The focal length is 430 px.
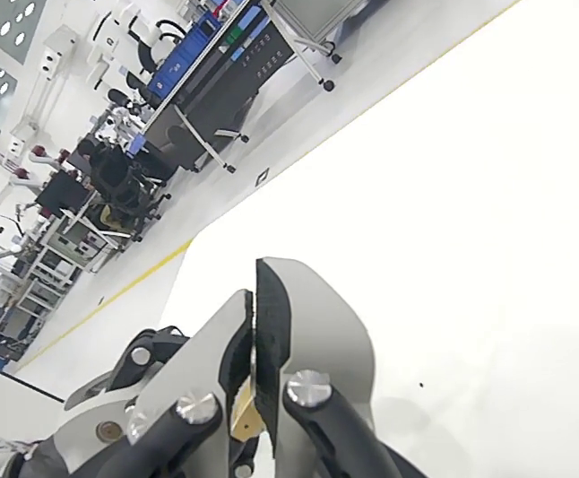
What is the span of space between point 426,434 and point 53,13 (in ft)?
21.691

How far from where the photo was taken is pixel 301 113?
295.1 cm

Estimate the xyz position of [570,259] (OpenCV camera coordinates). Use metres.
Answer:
(0.137, 0.010, 0.227)

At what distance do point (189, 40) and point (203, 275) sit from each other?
2.751 metres

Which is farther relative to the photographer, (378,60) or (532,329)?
(378,60)

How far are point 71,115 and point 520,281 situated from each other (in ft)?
20.968

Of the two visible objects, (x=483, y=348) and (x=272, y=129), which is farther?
(x=272, y=129)

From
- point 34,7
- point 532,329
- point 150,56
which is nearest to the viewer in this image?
point 532,329

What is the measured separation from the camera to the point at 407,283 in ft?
0.971

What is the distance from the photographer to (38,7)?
5.222 metres

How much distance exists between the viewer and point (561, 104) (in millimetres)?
292

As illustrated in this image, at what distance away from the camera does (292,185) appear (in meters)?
0.514

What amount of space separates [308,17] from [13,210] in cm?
446.7

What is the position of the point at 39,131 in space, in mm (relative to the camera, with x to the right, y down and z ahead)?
(-3393, -1524, 5624)

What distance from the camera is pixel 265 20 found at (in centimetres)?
281.4

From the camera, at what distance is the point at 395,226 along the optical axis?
34.0cm

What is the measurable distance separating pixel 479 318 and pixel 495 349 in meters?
0.022

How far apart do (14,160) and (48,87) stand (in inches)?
42.18

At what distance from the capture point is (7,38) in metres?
5.292

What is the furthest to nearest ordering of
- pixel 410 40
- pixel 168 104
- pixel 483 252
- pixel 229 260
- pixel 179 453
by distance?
pixel 168 104
pixel 410 40
pixel 229 260
pixel 483 252
pixel 179 453

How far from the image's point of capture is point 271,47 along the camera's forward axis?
2.871 metres

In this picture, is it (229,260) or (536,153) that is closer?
(536,153)

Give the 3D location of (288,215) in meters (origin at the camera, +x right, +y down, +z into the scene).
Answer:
(0.000, -0.027, 0.480)
